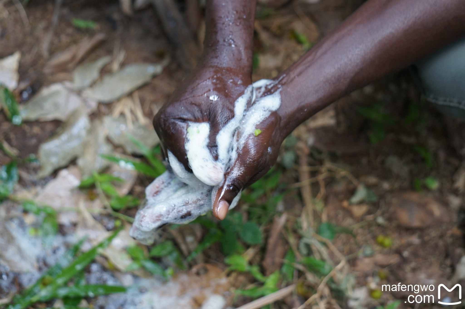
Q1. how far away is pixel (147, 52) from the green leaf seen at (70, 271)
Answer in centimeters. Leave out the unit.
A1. 29.6

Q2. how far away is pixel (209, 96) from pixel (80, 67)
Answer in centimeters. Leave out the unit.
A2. 29.5

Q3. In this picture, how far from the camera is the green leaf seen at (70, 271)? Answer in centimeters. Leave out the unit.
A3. 48.8

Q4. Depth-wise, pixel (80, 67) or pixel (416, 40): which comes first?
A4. pixel (416, 40)

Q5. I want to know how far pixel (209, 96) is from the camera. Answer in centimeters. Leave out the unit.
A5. 38.0

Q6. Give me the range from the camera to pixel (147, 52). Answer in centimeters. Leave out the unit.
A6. 62.0

